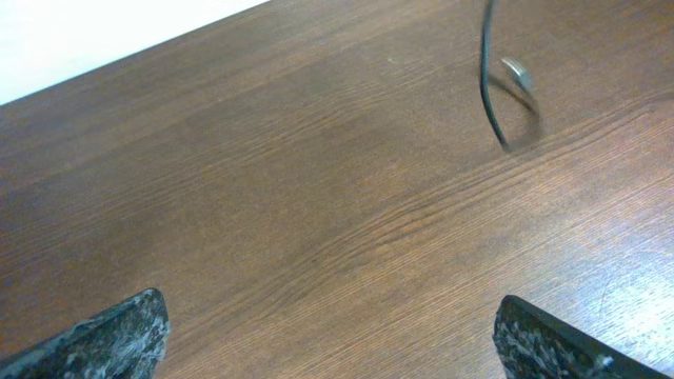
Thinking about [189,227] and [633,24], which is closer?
[189,227]

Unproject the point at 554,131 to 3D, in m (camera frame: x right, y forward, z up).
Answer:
(0.263, 0.411, 0.071)

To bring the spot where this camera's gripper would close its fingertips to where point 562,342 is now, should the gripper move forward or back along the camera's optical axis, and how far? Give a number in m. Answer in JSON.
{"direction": "back", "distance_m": 0.025}

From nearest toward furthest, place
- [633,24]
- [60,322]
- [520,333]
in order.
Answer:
[520,333]
[60,322]
[633,24]

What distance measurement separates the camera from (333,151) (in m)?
0.417

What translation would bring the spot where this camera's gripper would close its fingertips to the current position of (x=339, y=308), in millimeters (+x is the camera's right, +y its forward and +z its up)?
(3, 250, -87)

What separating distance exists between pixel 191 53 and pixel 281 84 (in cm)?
15.1

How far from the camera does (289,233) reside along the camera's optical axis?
0.379 m

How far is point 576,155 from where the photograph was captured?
39.8 centimetres

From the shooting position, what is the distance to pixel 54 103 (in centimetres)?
46.9

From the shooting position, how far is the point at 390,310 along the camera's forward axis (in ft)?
1.124

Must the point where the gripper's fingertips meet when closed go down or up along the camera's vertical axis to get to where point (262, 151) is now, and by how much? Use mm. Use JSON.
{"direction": "up", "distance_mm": 82}

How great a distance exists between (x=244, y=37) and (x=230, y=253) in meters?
0.318

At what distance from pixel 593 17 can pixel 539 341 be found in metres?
0.582

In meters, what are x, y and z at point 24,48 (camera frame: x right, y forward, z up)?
(-0.398, 0.431, 0.179)

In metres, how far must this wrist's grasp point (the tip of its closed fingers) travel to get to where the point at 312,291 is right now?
0.269

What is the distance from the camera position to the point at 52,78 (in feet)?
1.558

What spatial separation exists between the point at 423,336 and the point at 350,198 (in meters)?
0.162

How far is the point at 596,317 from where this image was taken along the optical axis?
330mm

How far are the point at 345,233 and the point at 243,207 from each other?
0.398 ft

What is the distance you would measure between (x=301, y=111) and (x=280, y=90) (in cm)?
4.6

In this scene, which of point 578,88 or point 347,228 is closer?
point 347,228

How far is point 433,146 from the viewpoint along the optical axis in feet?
1.351

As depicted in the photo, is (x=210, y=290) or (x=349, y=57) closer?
(x=210, y=290)

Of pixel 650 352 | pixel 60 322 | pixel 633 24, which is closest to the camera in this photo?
pixel 650 352

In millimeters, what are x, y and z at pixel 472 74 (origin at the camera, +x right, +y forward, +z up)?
(178, 451, 153)

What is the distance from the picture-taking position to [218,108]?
451 mm
